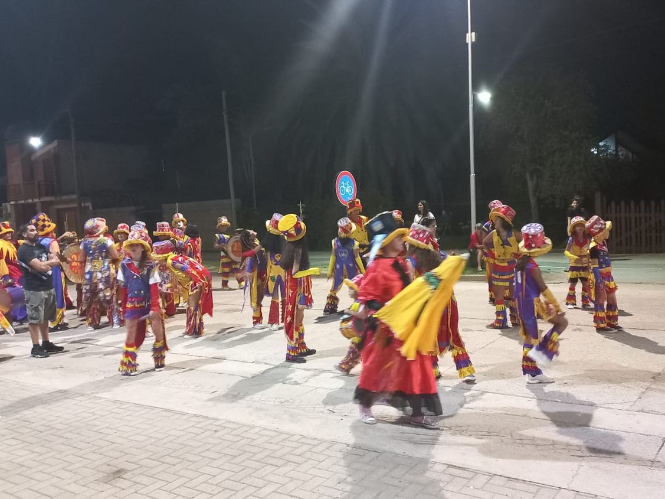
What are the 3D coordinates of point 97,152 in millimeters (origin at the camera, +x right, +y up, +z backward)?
(-17378, 7155, -42836)

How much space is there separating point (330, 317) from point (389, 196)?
20989mm

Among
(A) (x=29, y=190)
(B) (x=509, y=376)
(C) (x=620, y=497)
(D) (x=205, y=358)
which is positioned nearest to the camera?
(C) (x=620, y=497)

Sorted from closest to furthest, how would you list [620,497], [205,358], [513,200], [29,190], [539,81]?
[620,497] → [205,358] → [539,81] → [513,200] → [29,190]

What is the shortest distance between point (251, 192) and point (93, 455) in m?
35.4

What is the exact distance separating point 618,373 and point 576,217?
3.29m

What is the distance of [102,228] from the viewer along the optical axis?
35.1 feet

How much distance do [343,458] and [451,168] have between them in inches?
1224

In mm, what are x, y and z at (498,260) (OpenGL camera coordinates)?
(2563, -172, -8730)

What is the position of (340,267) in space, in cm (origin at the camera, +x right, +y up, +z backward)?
(16, -32, -1049)

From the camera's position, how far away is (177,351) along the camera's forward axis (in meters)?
8.85

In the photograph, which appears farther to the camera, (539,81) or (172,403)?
(539,81)

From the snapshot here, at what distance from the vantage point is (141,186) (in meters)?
45.1

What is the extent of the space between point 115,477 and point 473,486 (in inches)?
106

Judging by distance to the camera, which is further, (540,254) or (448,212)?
(448,212)

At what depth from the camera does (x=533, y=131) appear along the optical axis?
25189mm

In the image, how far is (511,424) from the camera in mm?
5024

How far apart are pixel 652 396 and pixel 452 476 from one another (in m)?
2.66

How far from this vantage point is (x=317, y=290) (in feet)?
48.6

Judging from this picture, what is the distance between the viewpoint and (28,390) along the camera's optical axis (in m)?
7.11

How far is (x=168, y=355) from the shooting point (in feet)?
28.3

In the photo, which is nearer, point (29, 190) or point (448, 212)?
point (448, 212)

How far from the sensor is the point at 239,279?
12.4 metres
